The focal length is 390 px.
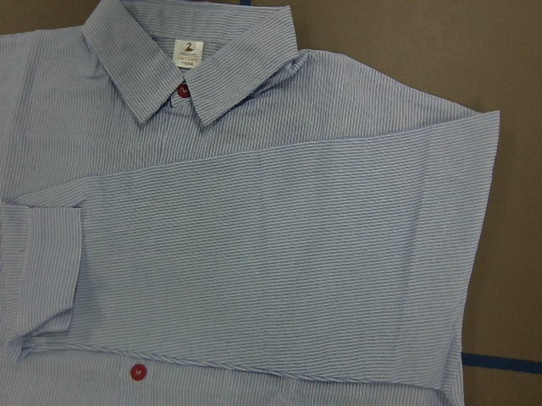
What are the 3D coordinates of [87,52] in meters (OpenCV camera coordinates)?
(-0.164, -0.133, 0.349)

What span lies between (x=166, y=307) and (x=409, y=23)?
32.0cm

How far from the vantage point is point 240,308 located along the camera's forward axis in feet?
1.051

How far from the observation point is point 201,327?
319mm

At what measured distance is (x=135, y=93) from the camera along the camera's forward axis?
0.339 m

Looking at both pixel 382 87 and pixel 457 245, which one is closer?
pixel 457 245

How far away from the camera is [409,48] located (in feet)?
1.114

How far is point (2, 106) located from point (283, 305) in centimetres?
30.3

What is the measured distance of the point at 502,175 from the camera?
32.6cm

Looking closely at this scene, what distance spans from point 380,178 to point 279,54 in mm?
134

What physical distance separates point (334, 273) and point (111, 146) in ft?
0.718

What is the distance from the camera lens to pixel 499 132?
329 millimetres

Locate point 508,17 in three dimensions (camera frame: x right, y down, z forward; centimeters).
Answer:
(20.6, -16.1, 33.8)

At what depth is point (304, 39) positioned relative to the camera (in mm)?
345

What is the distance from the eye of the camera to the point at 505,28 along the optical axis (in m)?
0.338

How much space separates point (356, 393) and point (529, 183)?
22.4 centimetres

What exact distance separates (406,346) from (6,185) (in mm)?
362

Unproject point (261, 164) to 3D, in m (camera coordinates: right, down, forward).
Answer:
(-0.009, -0.032, 0.332)

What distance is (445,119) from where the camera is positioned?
33.0 centimetres

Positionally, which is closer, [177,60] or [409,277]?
[409,277]
